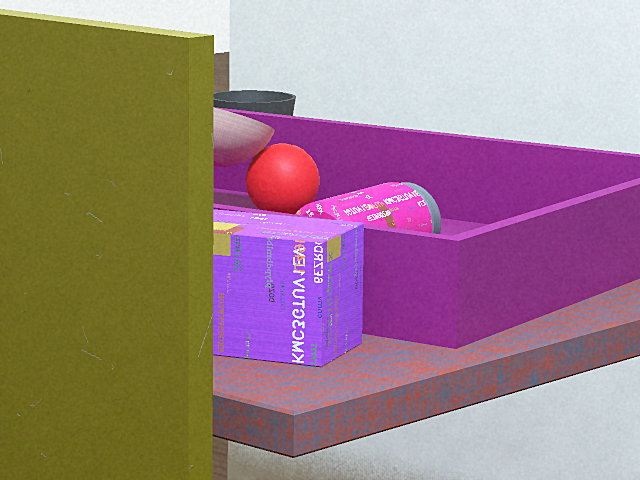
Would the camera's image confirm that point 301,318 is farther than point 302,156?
No

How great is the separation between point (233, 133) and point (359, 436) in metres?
0.55

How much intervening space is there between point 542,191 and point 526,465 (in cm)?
61.7

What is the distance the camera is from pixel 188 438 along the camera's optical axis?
4.788ft

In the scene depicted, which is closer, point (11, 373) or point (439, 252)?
point (11, 373)

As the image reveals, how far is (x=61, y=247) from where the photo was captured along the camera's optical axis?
1.51 metres

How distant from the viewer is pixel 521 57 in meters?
2.57

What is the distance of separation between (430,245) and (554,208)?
14.5 cm

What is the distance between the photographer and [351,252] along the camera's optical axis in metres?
1.68

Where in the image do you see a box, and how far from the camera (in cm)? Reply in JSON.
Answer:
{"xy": [286, 287], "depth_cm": 164.9}

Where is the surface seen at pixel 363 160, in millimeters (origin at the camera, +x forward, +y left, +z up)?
(2186, -38, 69)

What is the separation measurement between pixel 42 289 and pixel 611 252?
1.734 ft

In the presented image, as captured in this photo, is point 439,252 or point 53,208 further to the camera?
point 439,252

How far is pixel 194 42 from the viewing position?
1417 mm

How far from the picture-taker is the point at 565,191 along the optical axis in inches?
81.90

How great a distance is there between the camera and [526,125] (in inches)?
101.57

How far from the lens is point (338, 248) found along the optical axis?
1.66 meters

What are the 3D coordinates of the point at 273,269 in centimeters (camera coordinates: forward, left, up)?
(165.0, 3.1, -1.9)
